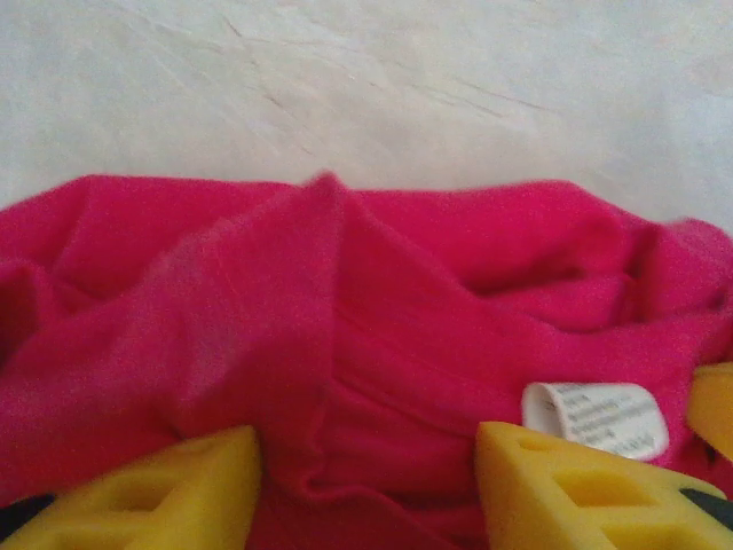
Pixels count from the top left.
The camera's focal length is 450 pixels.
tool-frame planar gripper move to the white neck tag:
0.05 m right / 0.00 m up
